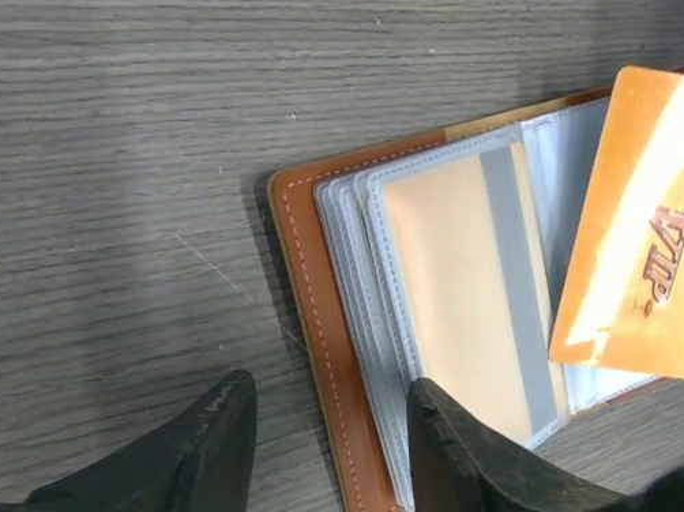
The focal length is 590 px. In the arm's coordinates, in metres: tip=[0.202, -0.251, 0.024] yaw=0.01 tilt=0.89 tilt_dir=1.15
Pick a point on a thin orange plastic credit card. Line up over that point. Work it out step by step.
Thin orange plastic credit card: pixel (669, 233)
Where the gripper would land: (319, 386)
Offset right in the image ≈ 0.097 m
Offset up in the image ≈ 0.040 m
Image right, in the arm's axes = (cos(yaw), sin(yaw)) = (cos(0.01), sin(0.01)) = (1.000, 0.010)
Image up, in the arm's axes = (-sin(yaw), cos(yaw)) = (-0.010, 1.000)
Move = offset right · image right + offset up · image up = 0.097 · (1.000, 0.010) + 0.040 · (-0.010, 1.000) = (0.097, 0.041) m
New position = tip + move = (0.202, -0.251) + (0.097, 0.041) = (0.299, -0.210) m
Distance to move = √(0.097² + 0.041²) = 0.105 m
Lined up before the move (within 0.02 m)? 0.105 ≥ 0.02, so no
